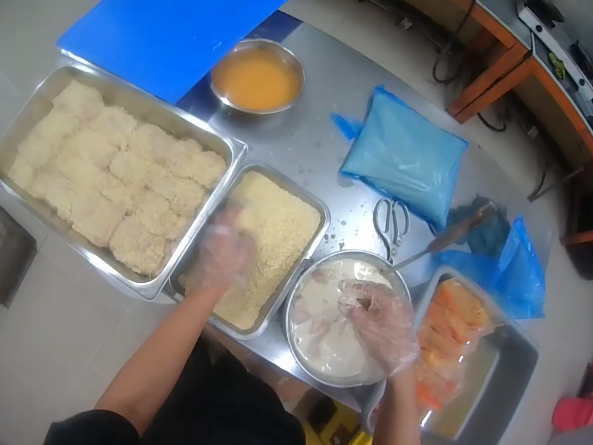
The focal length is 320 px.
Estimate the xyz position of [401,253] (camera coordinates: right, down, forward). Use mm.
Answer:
(238, 66, 683)

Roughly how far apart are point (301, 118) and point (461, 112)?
1.51 m

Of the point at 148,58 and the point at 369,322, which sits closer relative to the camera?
the point at 369,322

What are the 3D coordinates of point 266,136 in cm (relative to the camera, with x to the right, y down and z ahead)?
(-6.3, -19.4, 69.6)

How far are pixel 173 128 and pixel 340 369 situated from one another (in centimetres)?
58.5

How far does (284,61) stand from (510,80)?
1.82 meters

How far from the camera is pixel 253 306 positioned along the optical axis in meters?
0.59

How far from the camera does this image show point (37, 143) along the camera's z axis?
51.9cm

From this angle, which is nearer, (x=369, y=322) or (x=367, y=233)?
(x=369, y=322)

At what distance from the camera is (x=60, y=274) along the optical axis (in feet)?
3.86

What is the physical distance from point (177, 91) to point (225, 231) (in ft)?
1.01

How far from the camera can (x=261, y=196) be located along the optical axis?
2.018ft

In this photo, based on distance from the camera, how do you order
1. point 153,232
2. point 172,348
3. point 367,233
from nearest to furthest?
1. point 172,348
2. point 153,232
3. point 367,233

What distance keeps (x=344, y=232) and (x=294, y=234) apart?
0.13 meters

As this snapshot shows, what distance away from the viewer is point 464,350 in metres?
0.54

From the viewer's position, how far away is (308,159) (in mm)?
693

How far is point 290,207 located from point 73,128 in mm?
516

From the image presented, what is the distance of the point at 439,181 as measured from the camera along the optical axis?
2.239 feet

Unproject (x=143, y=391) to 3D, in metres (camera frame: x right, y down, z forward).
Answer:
(-0.187, 0.213, 0.324)

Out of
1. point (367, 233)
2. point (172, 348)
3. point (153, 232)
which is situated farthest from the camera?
point (367, 233)

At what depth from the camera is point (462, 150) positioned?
2.394ft

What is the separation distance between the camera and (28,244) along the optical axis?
1100 mm

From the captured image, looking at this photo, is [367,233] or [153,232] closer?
[153,232]
